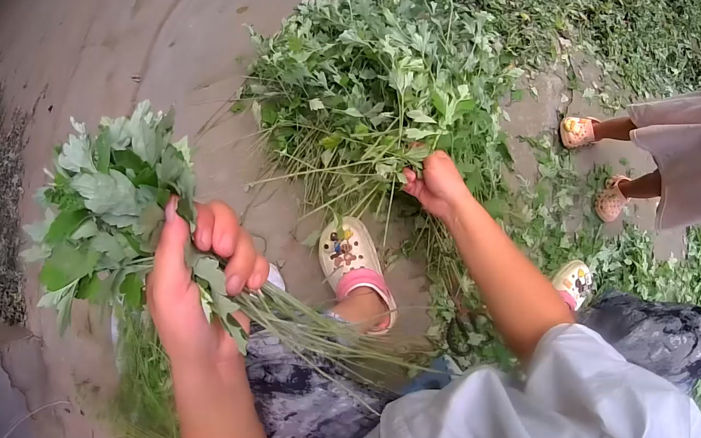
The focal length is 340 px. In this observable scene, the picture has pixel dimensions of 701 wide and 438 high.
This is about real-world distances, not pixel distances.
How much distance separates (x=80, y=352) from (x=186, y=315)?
1024 millimetres

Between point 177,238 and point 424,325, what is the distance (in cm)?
64.7

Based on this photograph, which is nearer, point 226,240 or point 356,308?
point 226,240

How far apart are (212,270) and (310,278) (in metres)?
0.574

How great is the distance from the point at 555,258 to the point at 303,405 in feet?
2.142

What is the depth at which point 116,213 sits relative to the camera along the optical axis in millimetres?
148

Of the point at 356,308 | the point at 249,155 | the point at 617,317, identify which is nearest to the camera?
the point at 617,317

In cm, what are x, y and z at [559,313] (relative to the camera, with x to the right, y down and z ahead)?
(23.4, 10.6, 31.3)

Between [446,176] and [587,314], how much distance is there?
383 millimetres

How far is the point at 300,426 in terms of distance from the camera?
0.966 ft

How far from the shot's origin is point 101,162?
0.483 feet

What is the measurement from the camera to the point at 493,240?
37.8 centimetres

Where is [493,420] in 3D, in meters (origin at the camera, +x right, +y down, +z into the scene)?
(0.113, 0.159, 0.212)

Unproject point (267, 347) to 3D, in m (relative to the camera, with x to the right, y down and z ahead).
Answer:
(-0.093, 0.143, 0.349)

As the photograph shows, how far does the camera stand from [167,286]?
161 millimetres

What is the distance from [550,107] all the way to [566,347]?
0.706 meters

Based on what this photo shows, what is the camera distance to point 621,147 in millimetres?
665

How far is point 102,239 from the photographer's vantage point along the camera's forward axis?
0.469 ft

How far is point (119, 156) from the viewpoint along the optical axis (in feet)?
0.500

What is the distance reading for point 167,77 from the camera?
767 mm

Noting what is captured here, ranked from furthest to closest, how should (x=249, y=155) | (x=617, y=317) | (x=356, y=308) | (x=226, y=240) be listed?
(x=249, y=155)
(x=356, y=308)
(x=617, y=317)
(x=226, y=240)

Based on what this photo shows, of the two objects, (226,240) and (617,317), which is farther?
(617,317)
